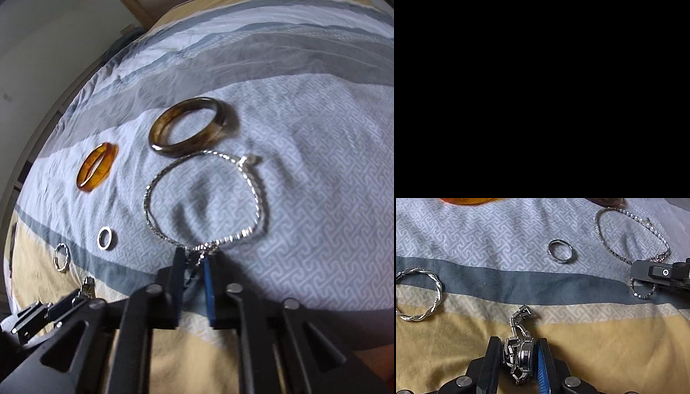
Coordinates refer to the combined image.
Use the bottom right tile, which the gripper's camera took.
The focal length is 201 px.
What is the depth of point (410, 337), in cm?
10.4
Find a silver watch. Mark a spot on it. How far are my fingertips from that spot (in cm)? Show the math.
Where the fingertips would meet: at (517, 344), depth: about 13.1 cm
Silver watch: at (521, 357), depth: about 10.4 cm
Forward = object depth - fingertip depth = 10.4 - 13.1 = -2.7 cm
Right of the fingertips: about 0.2 cm
Down from the fingertips: about 0.0 cm
Total distance = sqrt(forward^2 + right^2 + down^2) = sqrt((-2.7)^2 + 0.2^2 + 0.0^2) = 2.7 cm
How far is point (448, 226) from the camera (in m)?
0.150
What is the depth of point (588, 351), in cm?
11.7
